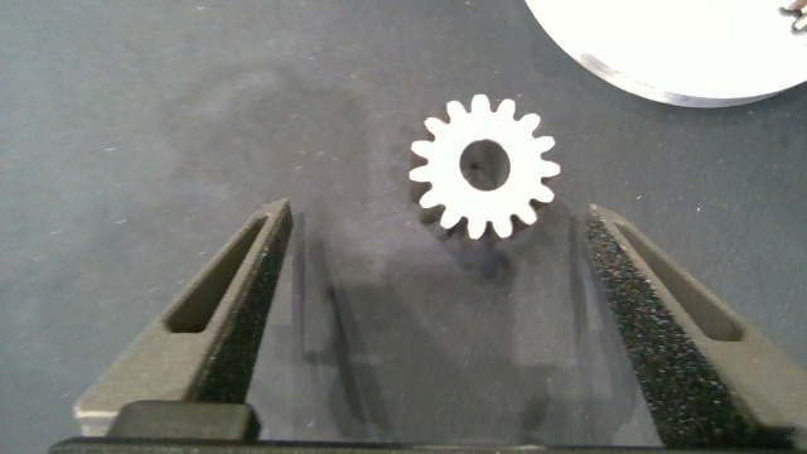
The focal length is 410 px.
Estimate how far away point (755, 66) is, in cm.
14.0
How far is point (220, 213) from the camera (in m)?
0.137
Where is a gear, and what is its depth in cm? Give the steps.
Position in the image: (481, 125)
Endpoints: (419, 167), (559, 167)
Apparent size = 559 - 419 = 140 px
Real size ≈ 4.0 cm
Distance = focal length · real size / apparent size = 410 · 4.0 / 140 = 11.7 cm
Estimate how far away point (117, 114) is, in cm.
14.2
